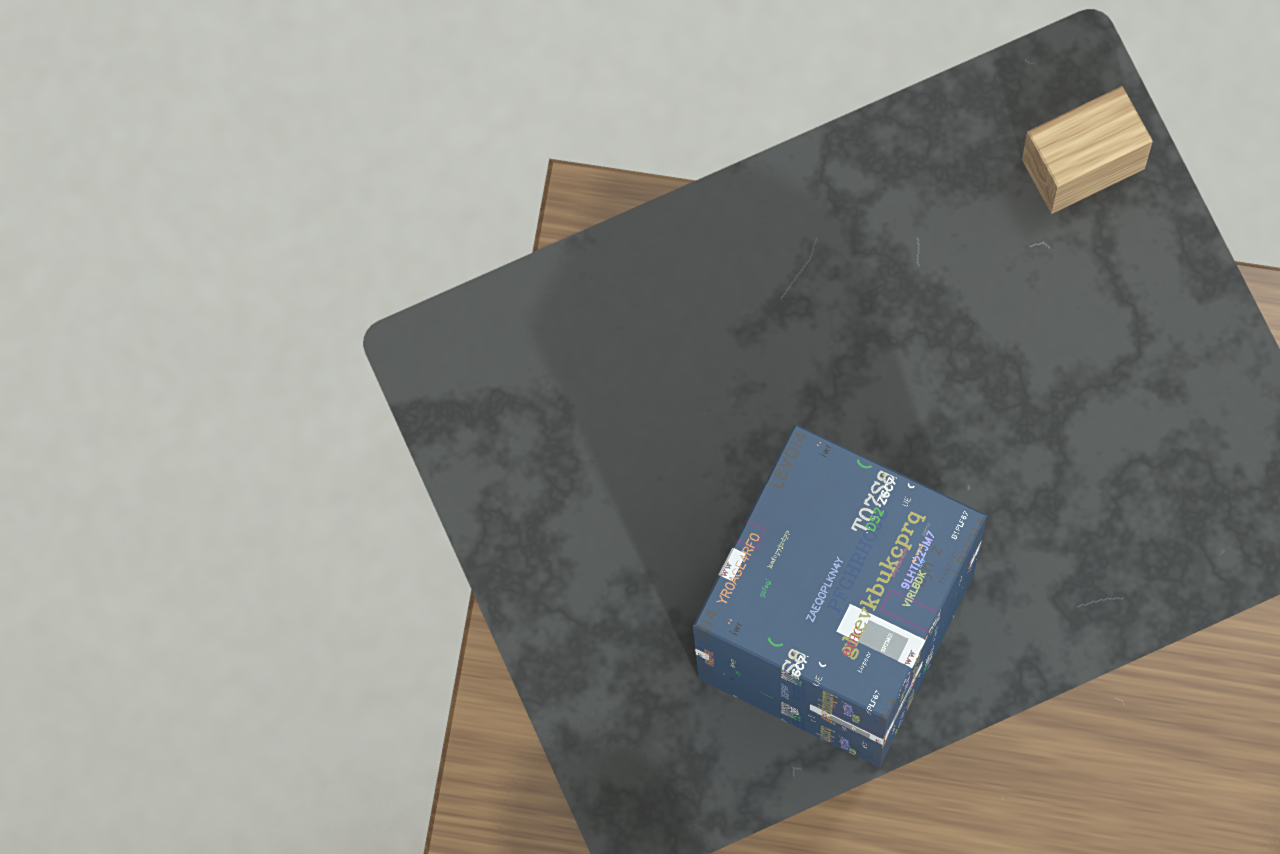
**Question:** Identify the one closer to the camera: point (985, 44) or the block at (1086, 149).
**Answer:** Going with the block at (1086, 149).

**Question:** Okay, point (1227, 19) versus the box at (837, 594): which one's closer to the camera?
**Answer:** The box at (837, 594) is closer.

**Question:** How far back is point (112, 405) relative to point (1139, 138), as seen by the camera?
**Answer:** It's 0.79m farther away.

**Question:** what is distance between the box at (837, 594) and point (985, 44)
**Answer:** About 0.98m.

